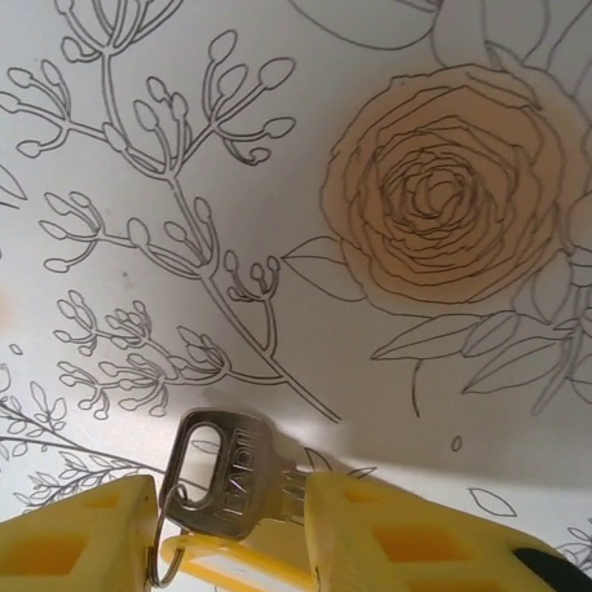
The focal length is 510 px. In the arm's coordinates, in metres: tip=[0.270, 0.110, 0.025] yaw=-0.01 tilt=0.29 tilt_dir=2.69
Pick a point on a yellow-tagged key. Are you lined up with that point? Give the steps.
Yellow-tagged key: pixel (226, 478)
Going straight down, the gripper lands at: (248, 449)
Error right in the picture ≈ -0.004 m
Error up in the picture ≈ -0.007 m
Picture right, in the arm's axes = (cos(yaw), sin(yaw)) = (cos(-0.01), sin(-0.01)) = (1.000, -0.010)
Picture up, in the arm's axes = (-sin(yaw), cos(yaw)) = (0.010, 1.000)
Move = error right · picture right + error up · picture up = -0.004 · (1.000, -0.010) + (-0.007) · (0.010, 1.000) = (-0.004, -0.007) m
Goal = tip + move = (0.270, 0.110) + (-0.004, -0.007) = (0.266, 0.103) m
Distance to move = √((-0.004)² + (-0.007)²) = 0.008 m
Lined up (within 0.02 m)? 0.008 < 0.02, so yes
